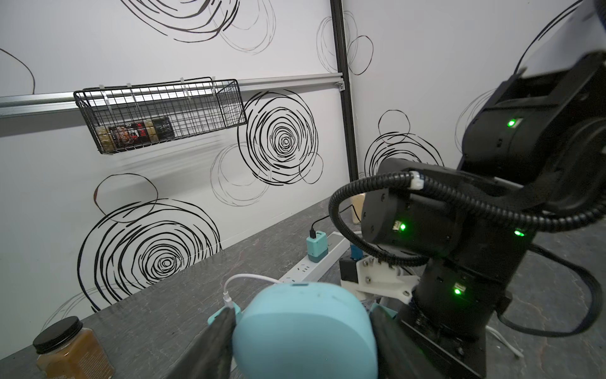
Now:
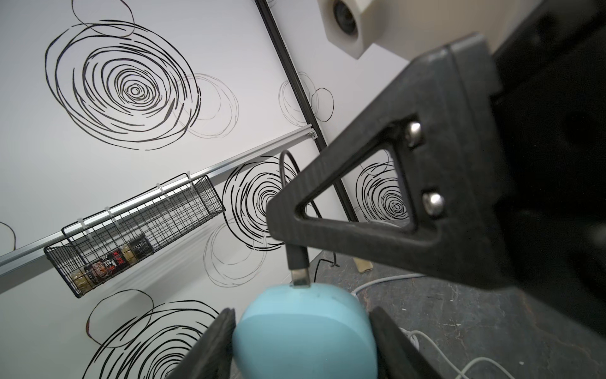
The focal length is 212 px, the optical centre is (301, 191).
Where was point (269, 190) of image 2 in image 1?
[284, 127]
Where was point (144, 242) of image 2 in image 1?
[167, 124]
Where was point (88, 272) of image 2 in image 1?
[112, 133]
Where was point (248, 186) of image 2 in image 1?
[266, 115]
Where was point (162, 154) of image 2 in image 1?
[189, 50]
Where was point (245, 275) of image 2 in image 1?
[245, 198]
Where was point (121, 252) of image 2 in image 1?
[144, 126]
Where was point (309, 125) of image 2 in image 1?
[339, 74]
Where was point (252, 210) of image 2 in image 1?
[265, 141]
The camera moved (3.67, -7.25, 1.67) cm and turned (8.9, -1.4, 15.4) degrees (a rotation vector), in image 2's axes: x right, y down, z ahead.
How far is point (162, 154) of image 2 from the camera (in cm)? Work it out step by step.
Same point in image 1: (189, 50)
Lens distortion: small, but non-square pixels can throw off triangulation
Estimated depth ~ 57.9 cm
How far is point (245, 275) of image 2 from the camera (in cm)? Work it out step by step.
Same point in image 1: (245, 198)
Lens distortion: small, but non-square pixels can throw off triangulation
Estimated depth ~ 66.9 cm
